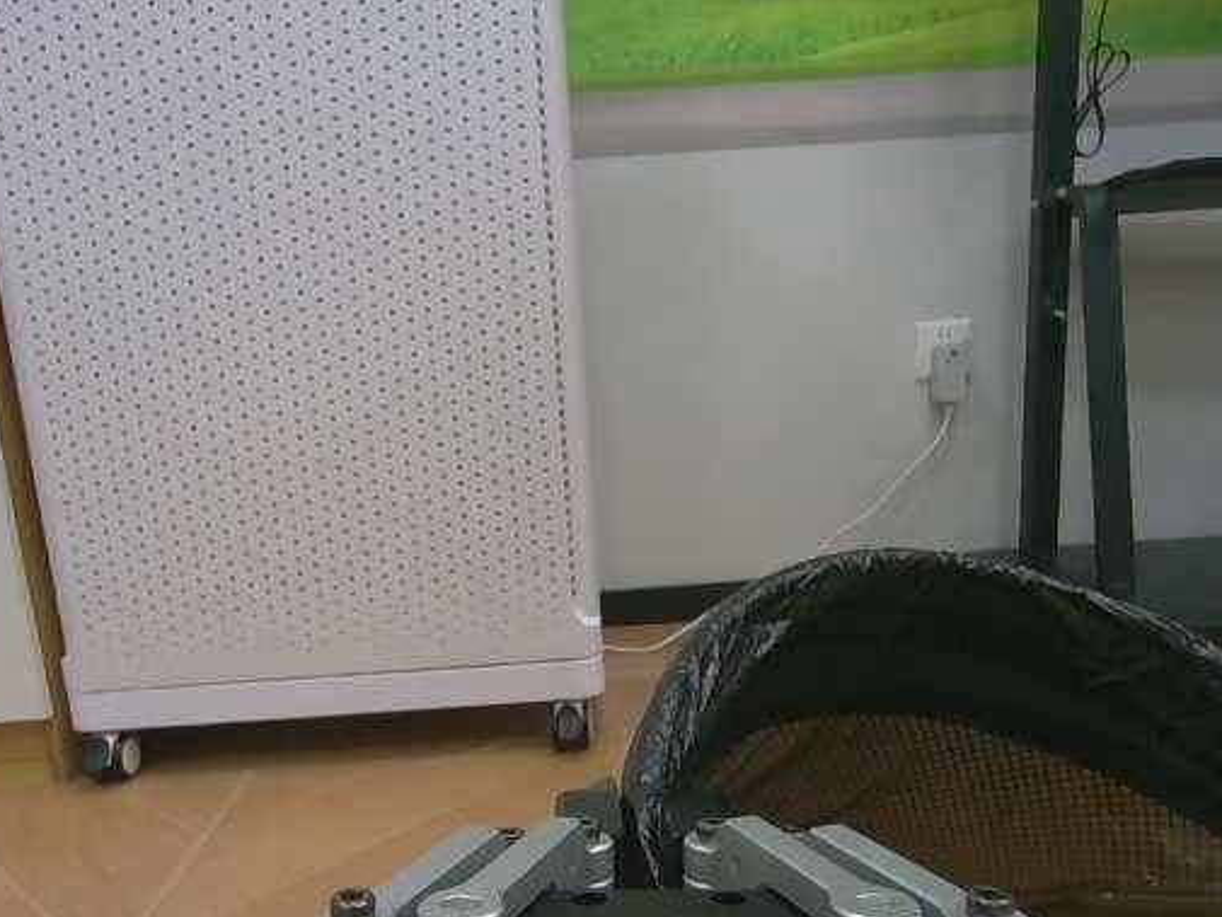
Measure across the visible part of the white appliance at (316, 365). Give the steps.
Actual span ≈ 53.7 cm
Edge pixels: (19, 386), (579, 348)
Apparent span = √((579 - 19)² + (386 - 348)²) = 561 px
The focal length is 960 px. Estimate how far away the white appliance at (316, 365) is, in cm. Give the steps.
Depth = focal length × actual span / apparent span = 960 × 53.7 / 561 = 91.9 cm
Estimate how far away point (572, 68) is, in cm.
128.1
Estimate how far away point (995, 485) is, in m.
1.460
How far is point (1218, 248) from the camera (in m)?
1.391
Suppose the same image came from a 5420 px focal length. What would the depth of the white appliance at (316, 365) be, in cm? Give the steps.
Depth = focal length × actual span / apparent span = 5420 × 53.7 / 561 = 518.8 cm
